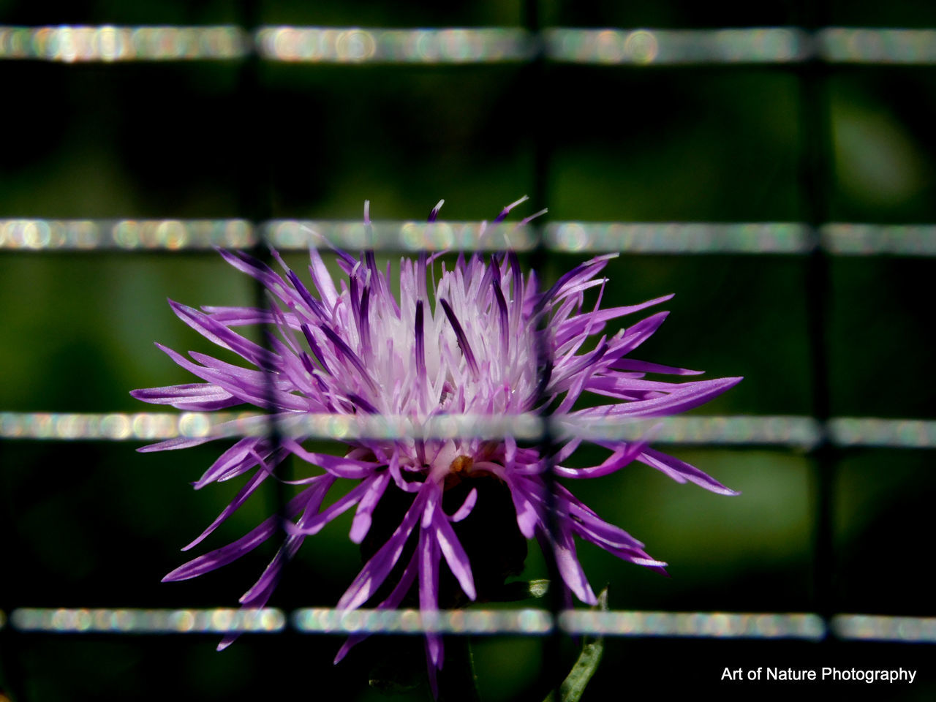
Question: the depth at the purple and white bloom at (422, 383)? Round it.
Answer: That's 0.09 meters.

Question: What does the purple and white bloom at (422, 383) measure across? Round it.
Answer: Maybe 0.04 meters.

